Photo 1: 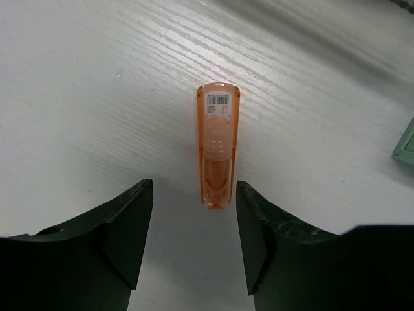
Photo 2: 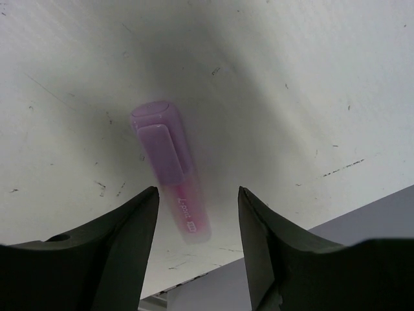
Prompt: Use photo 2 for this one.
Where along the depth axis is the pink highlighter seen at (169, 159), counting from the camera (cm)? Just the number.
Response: 13.6

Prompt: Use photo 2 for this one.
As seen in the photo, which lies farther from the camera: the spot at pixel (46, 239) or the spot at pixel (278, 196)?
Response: spot at pixel (278, 196)

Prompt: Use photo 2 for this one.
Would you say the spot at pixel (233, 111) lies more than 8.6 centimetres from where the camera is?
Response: yep

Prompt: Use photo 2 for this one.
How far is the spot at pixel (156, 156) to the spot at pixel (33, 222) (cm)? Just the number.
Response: 13.1

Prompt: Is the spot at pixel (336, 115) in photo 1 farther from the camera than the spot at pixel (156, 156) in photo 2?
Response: yep

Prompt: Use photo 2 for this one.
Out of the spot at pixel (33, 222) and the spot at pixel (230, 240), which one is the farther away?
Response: spot at pixel (230, 240)

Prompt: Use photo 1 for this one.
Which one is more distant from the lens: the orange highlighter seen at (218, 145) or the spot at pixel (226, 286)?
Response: spot at pixel (226, 286)

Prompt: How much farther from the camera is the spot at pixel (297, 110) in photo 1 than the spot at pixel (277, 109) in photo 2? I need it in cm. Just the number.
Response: 3.5

